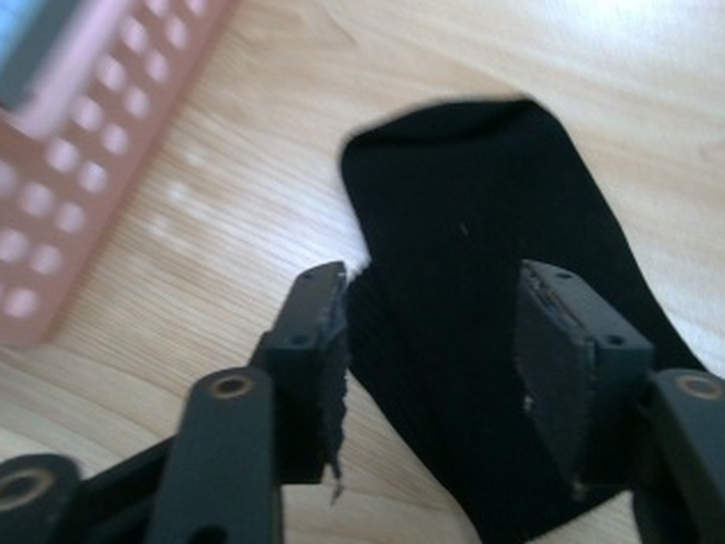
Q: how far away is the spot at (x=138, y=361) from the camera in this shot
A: Somewhere near 6.9 in.
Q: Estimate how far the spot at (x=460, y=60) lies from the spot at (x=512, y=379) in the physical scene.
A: Best guess: 4.8 in.
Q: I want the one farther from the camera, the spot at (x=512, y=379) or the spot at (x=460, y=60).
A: The spot at (x=460, y=60) is farther.
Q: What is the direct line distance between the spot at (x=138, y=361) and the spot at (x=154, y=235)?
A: approx 1.8 in
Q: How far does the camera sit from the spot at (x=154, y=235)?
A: The camera is 7.4 in from the spot at (x=154, y=235).
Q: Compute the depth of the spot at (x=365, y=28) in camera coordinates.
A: Roughly 7.9 in.
